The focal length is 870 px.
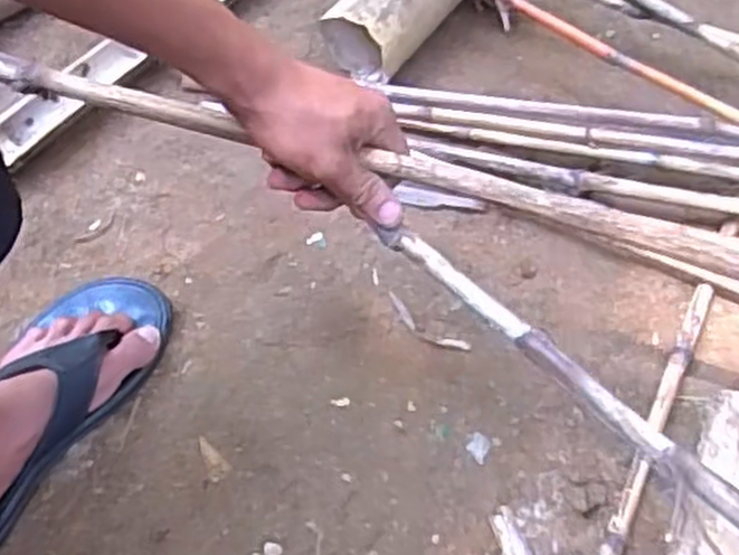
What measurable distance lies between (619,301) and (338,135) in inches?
14.80

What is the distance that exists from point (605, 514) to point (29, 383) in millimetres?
447

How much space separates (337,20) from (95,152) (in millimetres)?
277

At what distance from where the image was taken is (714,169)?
78.8 centimetres

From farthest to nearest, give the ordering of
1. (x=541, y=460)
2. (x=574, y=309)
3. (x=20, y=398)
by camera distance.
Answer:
(x=574, y=309) → (x=541, y=460) → (x=20, y=398)

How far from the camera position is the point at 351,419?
2.376 feet

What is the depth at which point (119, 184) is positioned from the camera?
2.780ft

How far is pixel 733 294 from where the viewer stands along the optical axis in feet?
2.536

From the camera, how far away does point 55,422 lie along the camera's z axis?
662mm

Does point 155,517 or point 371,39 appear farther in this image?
point 371,39

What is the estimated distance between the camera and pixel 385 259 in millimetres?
792

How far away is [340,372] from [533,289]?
0.188 m

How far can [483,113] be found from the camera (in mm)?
822

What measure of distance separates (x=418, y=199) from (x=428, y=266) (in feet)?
0.913

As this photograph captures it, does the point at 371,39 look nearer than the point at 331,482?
No

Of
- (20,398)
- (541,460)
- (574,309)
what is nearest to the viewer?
(20,398)

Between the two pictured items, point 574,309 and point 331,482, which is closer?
point 331,482

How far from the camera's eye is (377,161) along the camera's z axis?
1.744 feet

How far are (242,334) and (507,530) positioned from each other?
270mm

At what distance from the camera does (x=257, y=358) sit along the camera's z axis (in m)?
0.749

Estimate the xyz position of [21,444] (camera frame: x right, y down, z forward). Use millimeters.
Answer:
(-258, 122, 635)

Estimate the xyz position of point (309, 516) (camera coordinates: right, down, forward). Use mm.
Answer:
(-49, 185, 691)

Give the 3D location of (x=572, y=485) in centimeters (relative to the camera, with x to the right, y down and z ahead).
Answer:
(15.5, 15.8, 69.5)
